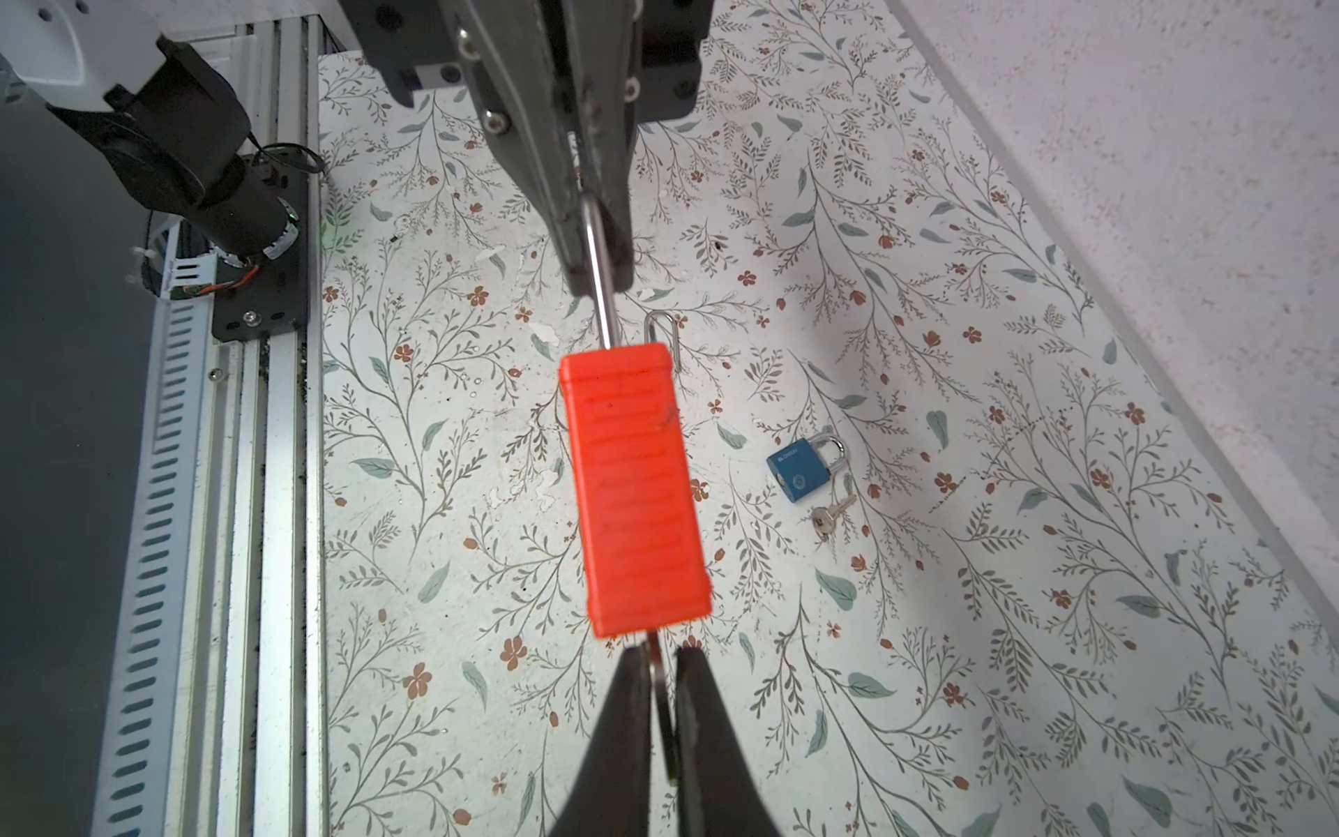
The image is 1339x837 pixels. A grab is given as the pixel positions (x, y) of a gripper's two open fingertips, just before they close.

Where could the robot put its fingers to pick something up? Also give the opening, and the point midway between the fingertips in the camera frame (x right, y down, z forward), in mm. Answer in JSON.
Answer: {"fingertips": [[787, 432], [828, 499]], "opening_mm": 58, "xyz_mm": [114, 46, 377]}

